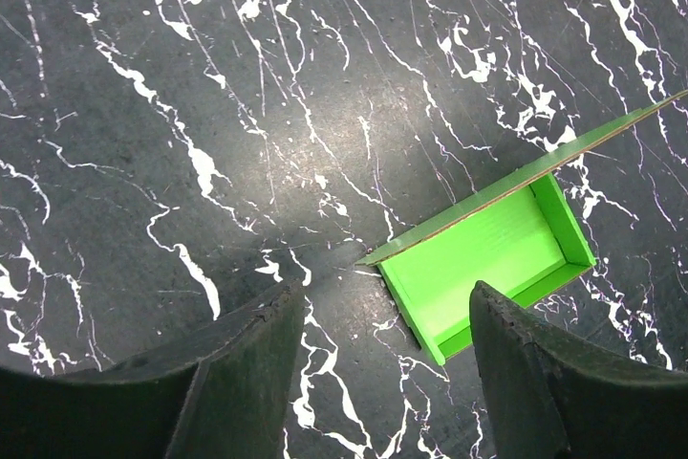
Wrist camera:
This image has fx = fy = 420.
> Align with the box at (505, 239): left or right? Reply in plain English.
I'd say right.
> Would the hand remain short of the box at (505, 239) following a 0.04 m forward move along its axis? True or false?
True.
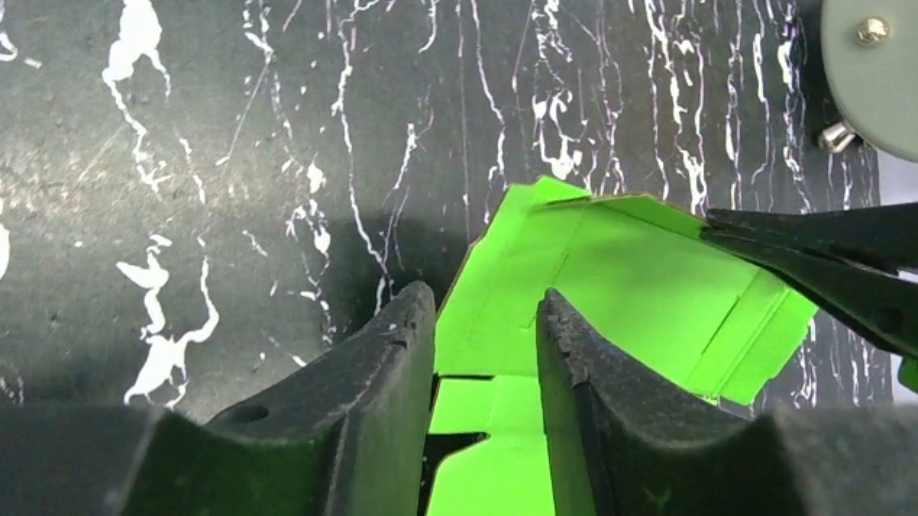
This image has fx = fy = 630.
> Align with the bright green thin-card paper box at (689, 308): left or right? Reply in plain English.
I'd say right.
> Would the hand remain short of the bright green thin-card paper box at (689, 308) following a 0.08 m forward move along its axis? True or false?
False.
